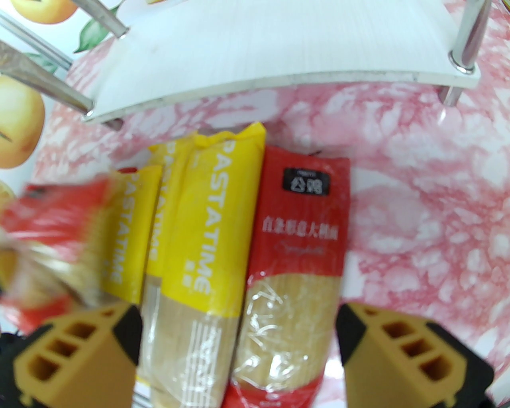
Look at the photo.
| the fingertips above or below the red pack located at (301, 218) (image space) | below |
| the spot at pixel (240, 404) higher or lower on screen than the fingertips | lower |
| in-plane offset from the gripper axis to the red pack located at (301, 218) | right: 1.8 inches, down: 1.1 inches |
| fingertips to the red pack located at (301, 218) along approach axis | 4.5 inches |
